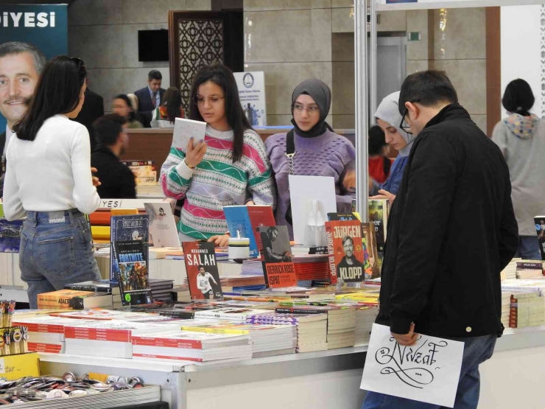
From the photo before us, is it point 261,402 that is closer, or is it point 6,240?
point 261,402

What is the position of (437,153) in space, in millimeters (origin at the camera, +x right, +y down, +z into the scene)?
(438, -135, 4475)

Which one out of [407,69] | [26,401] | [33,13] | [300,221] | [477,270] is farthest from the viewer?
[407,69]

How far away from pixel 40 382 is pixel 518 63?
758 centimetres

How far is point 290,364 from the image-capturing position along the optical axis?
465 centimetres

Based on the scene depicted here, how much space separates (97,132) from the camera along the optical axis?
991 cm

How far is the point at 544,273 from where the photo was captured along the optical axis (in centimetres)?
684

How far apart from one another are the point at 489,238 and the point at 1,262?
4205 mm

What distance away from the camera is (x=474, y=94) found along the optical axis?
19.2 metres

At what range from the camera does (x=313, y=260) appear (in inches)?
254

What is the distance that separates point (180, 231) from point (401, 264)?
145 inches

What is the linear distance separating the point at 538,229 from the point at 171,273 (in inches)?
62.0

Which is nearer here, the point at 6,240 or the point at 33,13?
the point at 6,240

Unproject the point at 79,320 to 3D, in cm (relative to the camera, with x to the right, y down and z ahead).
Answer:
(-56, 34, 490)

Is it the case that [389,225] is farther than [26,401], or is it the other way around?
[389,225]

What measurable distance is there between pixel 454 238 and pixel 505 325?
47.1 inches

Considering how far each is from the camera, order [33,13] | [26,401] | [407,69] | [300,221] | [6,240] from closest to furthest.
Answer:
[26,401] → [300,221] → [6,240] → [33,13] → [407,69]

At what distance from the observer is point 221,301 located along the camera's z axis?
5.63m

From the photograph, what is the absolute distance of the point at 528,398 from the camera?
5716 millimetres

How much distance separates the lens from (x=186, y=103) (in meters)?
25.9

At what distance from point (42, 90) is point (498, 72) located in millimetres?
6542

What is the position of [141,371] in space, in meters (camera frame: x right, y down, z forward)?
(-0.33, 0.43, 4.31)

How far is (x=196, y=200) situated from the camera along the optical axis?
7838 millimetres
